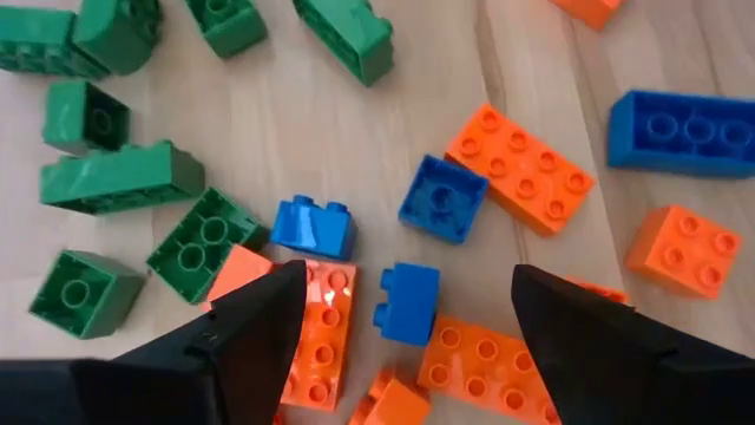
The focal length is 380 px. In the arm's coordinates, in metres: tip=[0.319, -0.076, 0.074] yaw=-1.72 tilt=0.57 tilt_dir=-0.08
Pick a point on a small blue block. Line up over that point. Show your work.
Small blue block: pixel (407, 302)
Going straight down, the gripper lands at: (411, 290)
Offset right in the picture ≈ -0.001 m
Offset up in the picture ≈ -0.005 m
Picture right, in the arm's axes = (cos(yaw), sin(yaw)) = (cos(-1.72), sin(-1.72)) = (-0.149, -0.989)
Picture up, in the arm's axes = (-sin(yaw), cos(yaw)) = (0.989, -0.149)
Move = offset right × picture right + offset up × picture up = -0.001 × (-0.149, -0.989) + (-0.005) × (0.989, -0.149) = (-0.005, 0.002) m
Target = tip + move = (0.319, -0.076) + (-0.005, 0.002) = (0.314, -0.074) m
Distance to move = √((-0.005)² + 0.002²) = 0.005 m
Already lined up (within 0.02 m)? 0.005 < 0.02, so yes
